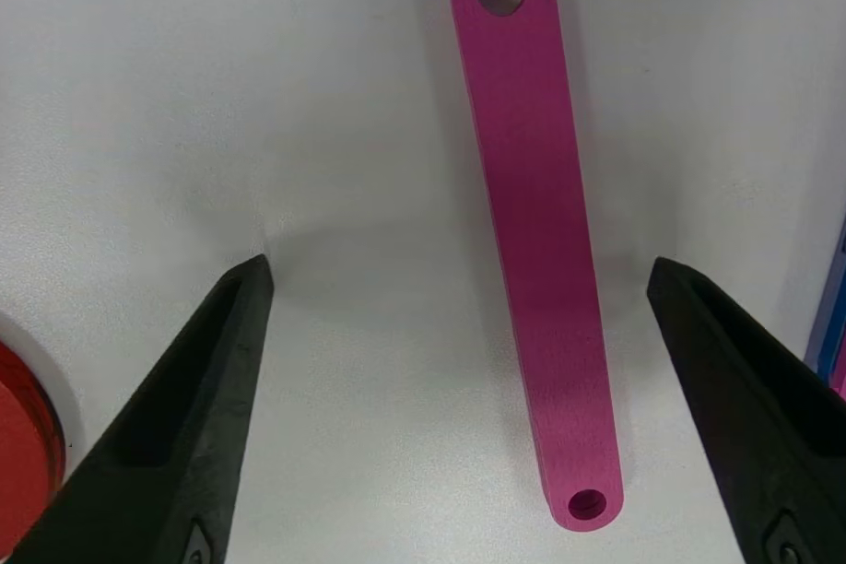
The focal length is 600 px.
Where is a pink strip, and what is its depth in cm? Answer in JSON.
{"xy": [510, 45], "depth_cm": 10.5}
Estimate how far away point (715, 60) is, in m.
0.11
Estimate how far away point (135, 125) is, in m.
0.11
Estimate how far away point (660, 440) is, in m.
0.14
